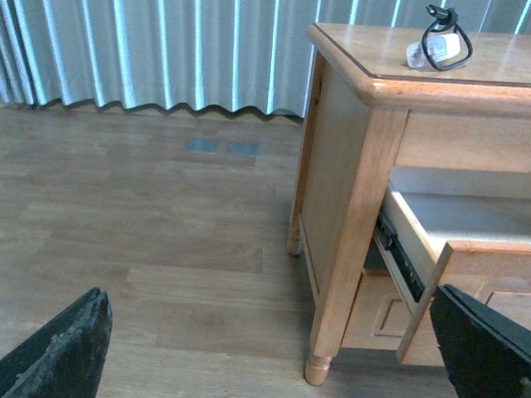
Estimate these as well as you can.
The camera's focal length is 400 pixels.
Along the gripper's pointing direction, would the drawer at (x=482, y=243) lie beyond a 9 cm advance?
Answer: Yes
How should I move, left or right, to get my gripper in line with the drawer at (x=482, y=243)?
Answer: right
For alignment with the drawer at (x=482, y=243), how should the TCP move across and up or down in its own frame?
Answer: Right 19.1 cm, then down 10.3 cm
